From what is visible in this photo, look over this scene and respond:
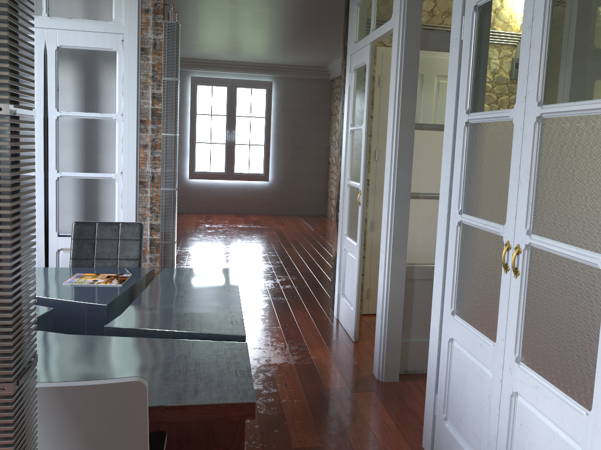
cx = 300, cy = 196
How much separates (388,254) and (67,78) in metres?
2.76

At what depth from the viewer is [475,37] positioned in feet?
7.17

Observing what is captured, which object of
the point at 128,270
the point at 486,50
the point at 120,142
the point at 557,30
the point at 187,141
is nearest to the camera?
the point at 557,30

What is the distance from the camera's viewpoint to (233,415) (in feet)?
5.23

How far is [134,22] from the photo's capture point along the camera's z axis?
12.0ft

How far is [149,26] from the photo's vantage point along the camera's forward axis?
3.69 meters

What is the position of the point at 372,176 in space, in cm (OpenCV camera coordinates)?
(61, -17, 439)

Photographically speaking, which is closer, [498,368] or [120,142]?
[498,368]

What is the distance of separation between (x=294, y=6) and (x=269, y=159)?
4.77 meters

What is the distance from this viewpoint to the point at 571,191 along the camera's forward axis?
1.57 meters

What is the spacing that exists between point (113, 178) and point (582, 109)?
3.14 meters

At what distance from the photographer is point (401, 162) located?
10.2 feet

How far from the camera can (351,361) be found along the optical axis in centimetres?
354

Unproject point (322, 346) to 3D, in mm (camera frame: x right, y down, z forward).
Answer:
(160, 1095, 3773)

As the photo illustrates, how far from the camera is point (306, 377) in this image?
10.7 ft

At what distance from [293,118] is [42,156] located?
7134 mm

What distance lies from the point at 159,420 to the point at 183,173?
354 inches

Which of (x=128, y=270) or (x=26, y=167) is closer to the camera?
(x=128, y=270)

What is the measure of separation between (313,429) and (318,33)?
573 centimetres

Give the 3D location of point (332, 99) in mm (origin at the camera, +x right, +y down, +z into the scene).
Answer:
(643, -1936, 10451)

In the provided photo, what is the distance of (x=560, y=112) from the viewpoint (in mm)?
1612

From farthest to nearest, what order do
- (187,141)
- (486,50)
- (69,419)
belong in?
(187,141), (486,50), (69,419)

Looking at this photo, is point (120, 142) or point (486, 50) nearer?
point (486, 50)
